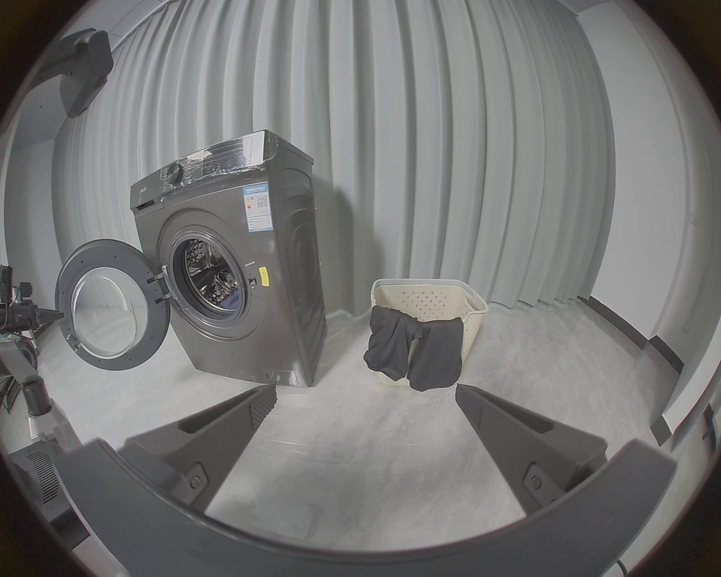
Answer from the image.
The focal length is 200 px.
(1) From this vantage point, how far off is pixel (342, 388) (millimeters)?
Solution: Approx. 710 millimeters.
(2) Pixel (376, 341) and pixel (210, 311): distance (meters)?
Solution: Approx. 0.613 meters.
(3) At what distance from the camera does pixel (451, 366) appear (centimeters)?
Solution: Approx. 56.2 centimeters.
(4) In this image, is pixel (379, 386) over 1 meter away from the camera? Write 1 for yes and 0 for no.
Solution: 0
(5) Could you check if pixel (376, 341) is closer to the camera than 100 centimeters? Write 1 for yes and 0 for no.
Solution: 1
